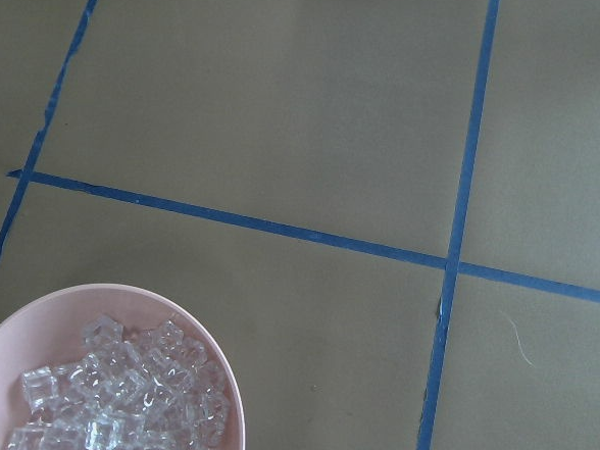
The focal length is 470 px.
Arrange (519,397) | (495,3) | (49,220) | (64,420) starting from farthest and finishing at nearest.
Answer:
(495,3) > (49,220) > (519,397) > (64,420)

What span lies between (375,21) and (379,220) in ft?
0.664

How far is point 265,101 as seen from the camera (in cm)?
45.2

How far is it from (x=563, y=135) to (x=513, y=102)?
53 mm

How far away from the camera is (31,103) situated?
0.460 meters

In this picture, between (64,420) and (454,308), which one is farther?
(454,308)

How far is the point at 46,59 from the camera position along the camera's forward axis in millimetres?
470

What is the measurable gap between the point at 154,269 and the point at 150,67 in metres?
0.202

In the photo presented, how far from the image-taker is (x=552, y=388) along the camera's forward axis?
38.8 cm

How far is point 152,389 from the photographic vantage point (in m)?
0.356

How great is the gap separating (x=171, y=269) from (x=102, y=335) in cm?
8.0

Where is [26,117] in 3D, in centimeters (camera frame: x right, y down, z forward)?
(-26.9, -10.5, 45.7)

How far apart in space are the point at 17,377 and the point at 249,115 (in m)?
0.290

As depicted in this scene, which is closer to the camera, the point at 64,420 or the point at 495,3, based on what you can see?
the point at 64,420

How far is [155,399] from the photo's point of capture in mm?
354

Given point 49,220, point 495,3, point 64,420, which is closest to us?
point 64,420

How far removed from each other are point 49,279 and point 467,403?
376mm

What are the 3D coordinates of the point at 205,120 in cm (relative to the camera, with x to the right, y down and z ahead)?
(-9.1, -10.0, 45.0)

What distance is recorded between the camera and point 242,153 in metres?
0.441

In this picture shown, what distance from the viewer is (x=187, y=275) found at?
417 mm

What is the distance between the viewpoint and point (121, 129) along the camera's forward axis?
1.480ft

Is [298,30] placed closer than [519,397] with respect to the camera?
No

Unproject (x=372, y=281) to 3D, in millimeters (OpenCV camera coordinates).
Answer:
(63, 49, 412)
